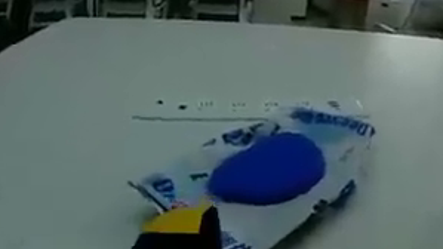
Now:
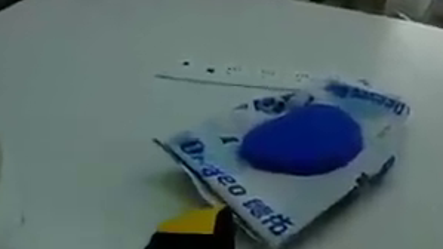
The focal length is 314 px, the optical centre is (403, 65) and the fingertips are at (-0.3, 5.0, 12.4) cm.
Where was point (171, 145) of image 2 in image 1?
[144, 186]
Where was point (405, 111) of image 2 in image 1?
[369, 132]
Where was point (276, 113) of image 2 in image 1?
[244, 145]
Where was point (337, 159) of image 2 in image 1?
[300, 185]
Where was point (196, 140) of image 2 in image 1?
[167, 179]
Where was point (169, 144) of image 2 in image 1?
[142, 185]
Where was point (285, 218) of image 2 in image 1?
[247, 247]
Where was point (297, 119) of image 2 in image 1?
[263, 149]
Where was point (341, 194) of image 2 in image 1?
[300, 222]
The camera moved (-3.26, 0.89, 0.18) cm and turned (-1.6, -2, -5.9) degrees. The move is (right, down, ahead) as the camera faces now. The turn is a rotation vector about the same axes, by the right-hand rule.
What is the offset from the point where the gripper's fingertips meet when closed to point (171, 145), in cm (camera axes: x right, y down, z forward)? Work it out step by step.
Same point in image 1: (144, 186)
Lens distortion: too large to triangulate
Depth by eye ≈ 15.7 cm
Right of the camera ≈ -15.0 cm
Down from the camera ≈ 5.2 cm
Offset = (right, down, depth) - fingertips = (-15.0, 5.2, 15.7) - (-0.3, 5.0, 12.4) = (-14.7, 0.2, 3.3) cm
Between the fingers? no
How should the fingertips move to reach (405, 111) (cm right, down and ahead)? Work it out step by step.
Same point in image 1: (369, 132)
Lens distortion: small
Corrected for the turn = (369, 132) rotated by (1.6, 2, 5.9) degrees = (374, 119)
Shift in x = 374 - 405 = -31 px
Pixels from centre = 374 - 403 = -29 px
Depth = (focal length × move right - pixels from centre × move ahead) / shift = (314 × (-3.26) - (-29) × 0.18) / (-31) = (-1023.64 - (-5.22)) / (-31) = -1018.42 / (-31) = 32.9 cm
Right of the camera = (x - centre x) × depth / focal length = (405 - 403) × 32.9 / 314 = 0.2 cm
Down from the camera = (y - centre y) × depth / focal length = (111 - 65) × 32.9 / 314 = 4.8 cm
Offset = (right, down, depth) - fingertips = (0.2, 4.8, 32.9) - (-0.3, 5.0, 12.4) = (0.5, -0.2, 20.5) cm
Between the fingers? no
